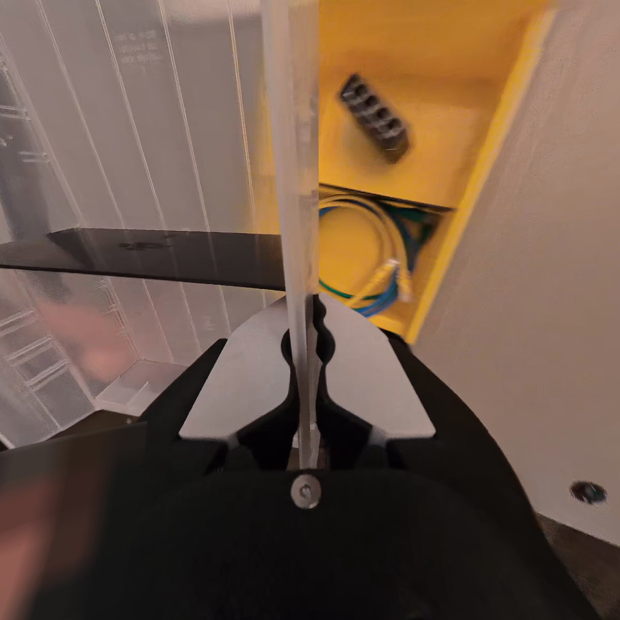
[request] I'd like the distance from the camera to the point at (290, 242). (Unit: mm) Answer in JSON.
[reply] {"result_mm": 83}
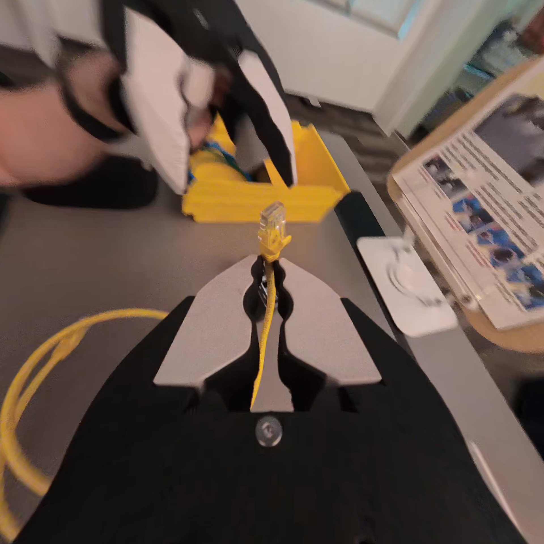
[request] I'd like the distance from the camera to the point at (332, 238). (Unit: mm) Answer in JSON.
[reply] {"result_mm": 497}
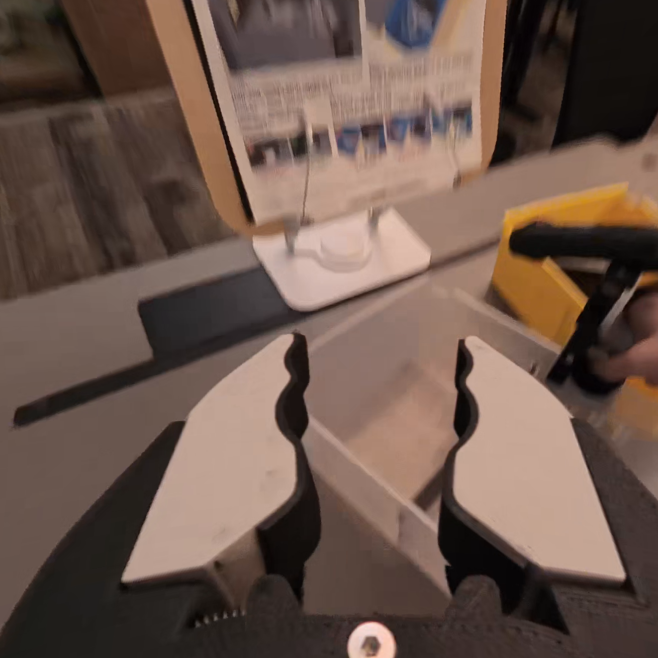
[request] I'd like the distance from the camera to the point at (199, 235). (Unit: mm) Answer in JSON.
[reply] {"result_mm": 1776}
